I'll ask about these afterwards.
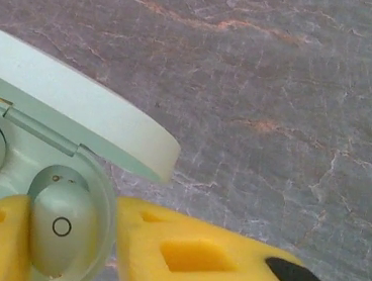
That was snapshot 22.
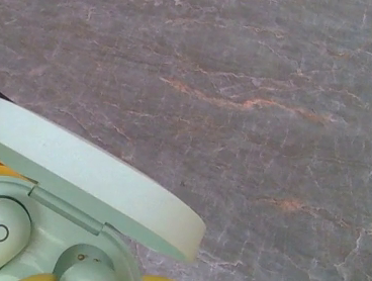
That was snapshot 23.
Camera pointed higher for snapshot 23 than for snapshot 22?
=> yes
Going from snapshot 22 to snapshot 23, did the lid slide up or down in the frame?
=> down
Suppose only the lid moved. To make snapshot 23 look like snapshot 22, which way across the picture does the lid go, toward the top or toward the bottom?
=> toward the top
